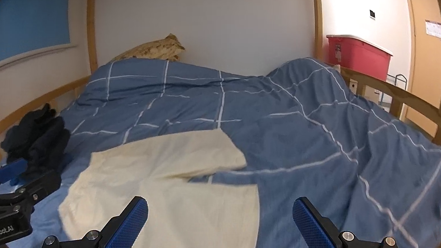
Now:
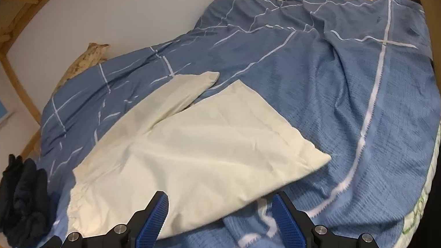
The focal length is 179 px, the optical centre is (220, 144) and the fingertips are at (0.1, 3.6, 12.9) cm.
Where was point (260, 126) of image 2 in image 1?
out of view
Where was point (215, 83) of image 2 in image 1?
[240, 169]
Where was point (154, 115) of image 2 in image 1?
[173, 164]
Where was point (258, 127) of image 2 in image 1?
out of view
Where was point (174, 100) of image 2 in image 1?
[195, 164]
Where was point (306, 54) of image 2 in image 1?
[323, 201]
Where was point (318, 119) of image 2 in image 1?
out of view
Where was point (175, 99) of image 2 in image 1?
[197, 164]
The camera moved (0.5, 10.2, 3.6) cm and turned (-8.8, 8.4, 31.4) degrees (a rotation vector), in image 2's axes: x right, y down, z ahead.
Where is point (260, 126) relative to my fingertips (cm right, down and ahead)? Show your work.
In image 1: out of view, so can't triangulate
Estimated depth ~ 17.0 cm
Right of the camera ~ 4.0 cm
Down from the camera ~ -1.8 cm
From the fingertips = (right, down, depth) - fingertips = (4.0, -1.8, 17.0) - (0.1, 3.6, 12.9) = (3.9, -5.4, 4.1) cm
Is that point where the fingertips would close? no
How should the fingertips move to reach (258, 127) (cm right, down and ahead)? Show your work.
In image 1: out of view, so can't triangulate
Estimated depth ~ 16.9 cm
Right of the camera ~ 3.8 cm
Down from the camera ~ -1.7 cm
From the fingertips = (right, down, depth) - fingertips = (3.8, -1.7, 16.9) - (0.1, 3.6, 12.9) = (3.7, -5.3, 4.0) cm
Is that point where the fingertips would close? no
